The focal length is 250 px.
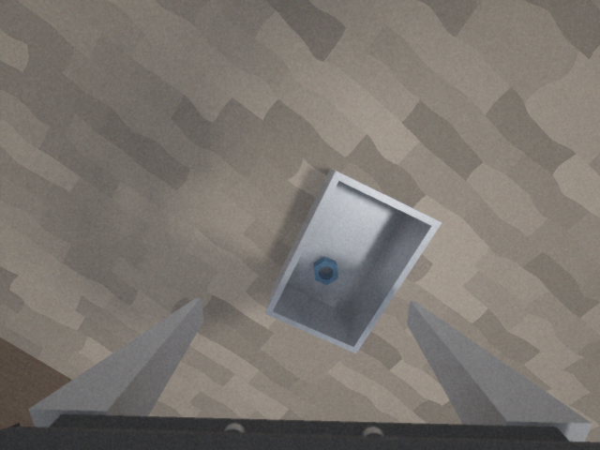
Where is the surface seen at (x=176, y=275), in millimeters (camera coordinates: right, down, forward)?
(-94, 38, 188)

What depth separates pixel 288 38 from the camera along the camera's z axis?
144mm

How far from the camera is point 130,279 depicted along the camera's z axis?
0.627 feet

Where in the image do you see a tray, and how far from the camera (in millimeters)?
[361,257], 174 millimeters

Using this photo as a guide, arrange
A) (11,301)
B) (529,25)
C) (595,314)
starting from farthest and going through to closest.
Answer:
1. (11,301)
2. (595,314)
3. (529,25)

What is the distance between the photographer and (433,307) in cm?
18.4

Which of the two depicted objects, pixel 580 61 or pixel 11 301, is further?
pixel 11 301

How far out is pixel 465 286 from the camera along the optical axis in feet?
0.587

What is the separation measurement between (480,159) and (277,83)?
0.136 metres

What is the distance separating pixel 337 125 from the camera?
0.155m

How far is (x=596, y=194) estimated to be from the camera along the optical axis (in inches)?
6.23

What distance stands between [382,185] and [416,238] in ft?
0.142

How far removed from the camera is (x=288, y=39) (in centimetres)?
14.5

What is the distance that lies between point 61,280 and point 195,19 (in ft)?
0.699

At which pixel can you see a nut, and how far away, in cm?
[327,277], 17.4 cm

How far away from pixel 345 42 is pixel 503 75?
0.094 m

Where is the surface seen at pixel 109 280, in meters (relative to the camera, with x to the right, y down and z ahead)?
(-0.148, 0.043, 0.192)

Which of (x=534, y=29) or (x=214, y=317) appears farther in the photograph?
(x=214, y=317)

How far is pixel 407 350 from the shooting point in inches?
7.69
